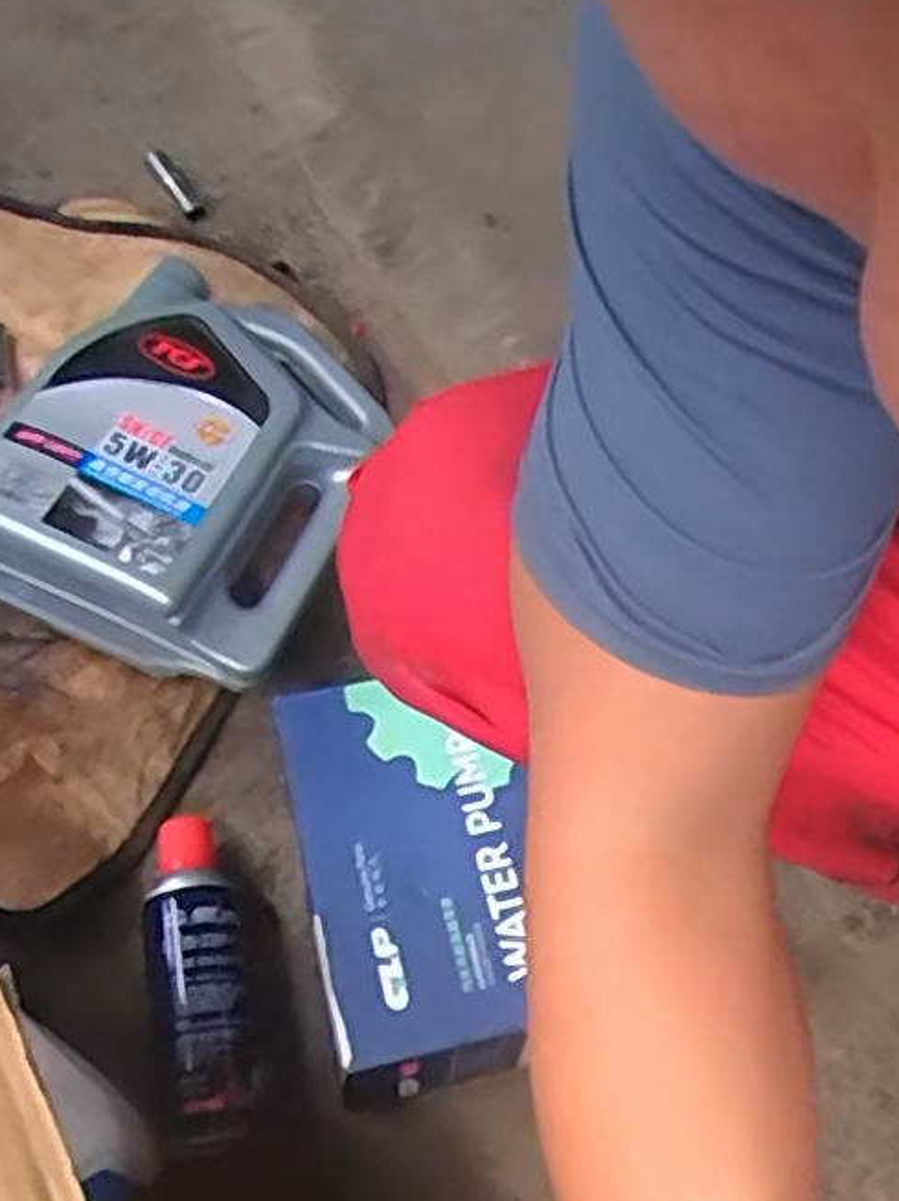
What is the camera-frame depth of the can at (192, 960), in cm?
65.3
